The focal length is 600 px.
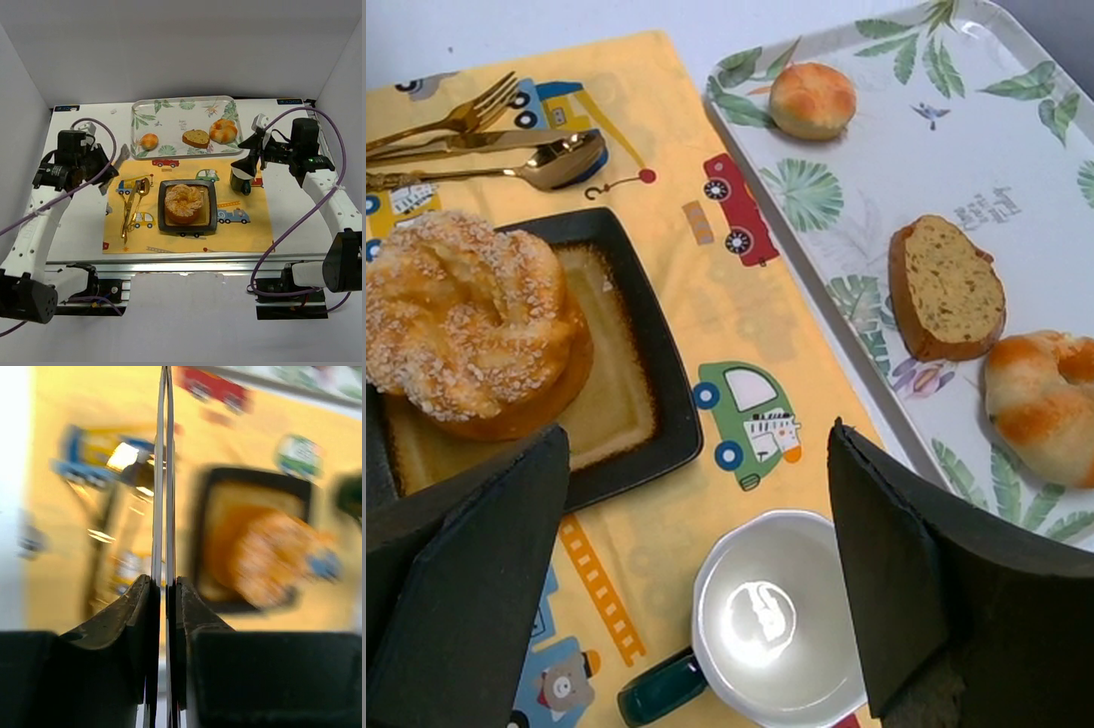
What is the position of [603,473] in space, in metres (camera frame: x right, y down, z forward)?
(-0.073, 0.064, 0.341)

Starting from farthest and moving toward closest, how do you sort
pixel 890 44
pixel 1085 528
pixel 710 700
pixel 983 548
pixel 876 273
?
pixel 890 44 → pixel 876 273 → pixel 1085 528 → pixel 710 700 → pixel 983 548

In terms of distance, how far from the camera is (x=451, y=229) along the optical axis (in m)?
0.317

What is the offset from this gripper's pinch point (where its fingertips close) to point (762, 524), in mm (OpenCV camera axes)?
(22, 49, 103)

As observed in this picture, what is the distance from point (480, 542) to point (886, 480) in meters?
0.069

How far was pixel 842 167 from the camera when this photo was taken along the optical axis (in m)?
0.472

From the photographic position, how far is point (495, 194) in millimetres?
439

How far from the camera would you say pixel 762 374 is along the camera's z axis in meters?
0.398

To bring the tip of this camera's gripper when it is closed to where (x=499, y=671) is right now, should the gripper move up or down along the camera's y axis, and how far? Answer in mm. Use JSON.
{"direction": "down", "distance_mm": 34}

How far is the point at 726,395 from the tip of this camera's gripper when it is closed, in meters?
0.241

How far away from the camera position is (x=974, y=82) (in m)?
0.527

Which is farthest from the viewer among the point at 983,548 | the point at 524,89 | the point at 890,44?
the point at 890,44

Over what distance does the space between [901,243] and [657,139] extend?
8.23 inches

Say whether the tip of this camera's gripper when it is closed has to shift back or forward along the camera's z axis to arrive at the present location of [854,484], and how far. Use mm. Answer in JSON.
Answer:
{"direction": "back", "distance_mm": 25}

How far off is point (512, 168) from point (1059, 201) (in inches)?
16.96

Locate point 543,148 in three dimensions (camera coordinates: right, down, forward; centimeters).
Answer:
(-14.0, -16.3, 44.7)

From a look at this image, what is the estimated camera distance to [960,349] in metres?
0.396

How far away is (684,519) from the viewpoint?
35.6cm

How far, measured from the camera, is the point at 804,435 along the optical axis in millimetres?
384

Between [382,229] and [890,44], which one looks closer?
[382,229]

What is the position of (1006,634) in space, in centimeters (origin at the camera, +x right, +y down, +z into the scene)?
(2.9, 2.8, 6.1)

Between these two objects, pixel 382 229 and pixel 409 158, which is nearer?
pixel 382 229

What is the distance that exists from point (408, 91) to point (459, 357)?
11.86 inches

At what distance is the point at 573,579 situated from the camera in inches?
13.23

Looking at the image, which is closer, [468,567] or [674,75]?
[468,567]

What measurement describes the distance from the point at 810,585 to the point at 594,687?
0.130 meters

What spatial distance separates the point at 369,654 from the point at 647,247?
1.268ft
